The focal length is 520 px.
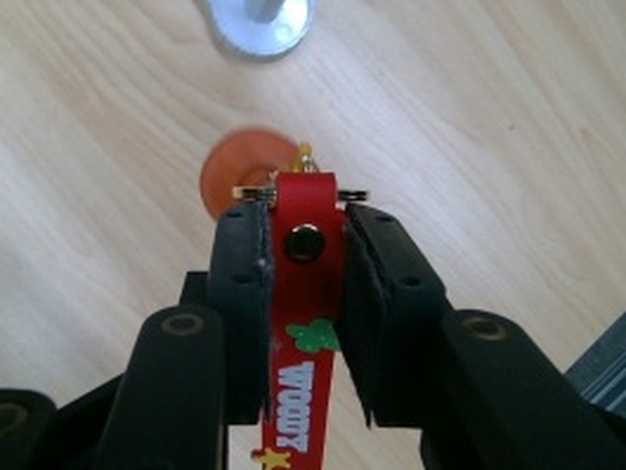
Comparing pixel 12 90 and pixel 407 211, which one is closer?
pixel 12 90

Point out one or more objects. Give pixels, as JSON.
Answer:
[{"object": "orange-red round charm", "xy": [239, 180]}, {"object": "red keychain strap", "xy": [303, 301]}]

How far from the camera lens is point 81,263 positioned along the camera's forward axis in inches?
11.28

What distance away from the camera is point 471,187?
347 mm

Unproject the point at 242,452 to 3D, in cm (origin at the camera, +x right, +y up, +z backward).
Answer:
(-4.6, -14.1, -33.1)

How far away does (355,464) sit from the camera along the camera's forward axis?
34.9 cm

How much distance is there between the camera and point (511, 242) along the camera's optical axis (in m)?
0.36

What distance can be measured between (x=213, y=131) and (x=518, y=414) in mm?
267

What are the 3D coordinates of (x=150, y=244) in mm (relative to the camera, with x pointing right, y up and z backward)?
(-96, -6, -295)

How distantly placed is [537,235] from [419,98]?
125 mm

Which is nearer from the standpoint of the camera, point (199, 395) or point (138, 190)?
point (199, 395)

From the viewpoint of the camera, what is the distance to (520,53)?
347 millimetres

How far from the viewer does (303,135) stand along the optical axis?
0.31 m

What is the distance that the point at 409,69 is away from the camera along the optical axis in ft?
1.08

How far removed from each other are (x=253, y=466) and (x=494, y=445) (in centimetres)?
31.0

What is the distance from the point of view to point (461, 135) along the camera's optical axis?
1.122ft

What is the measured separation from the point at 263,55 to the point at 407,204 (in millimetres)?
129

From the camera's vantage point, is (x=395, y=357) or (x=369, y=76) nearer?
(x=395, y=357)
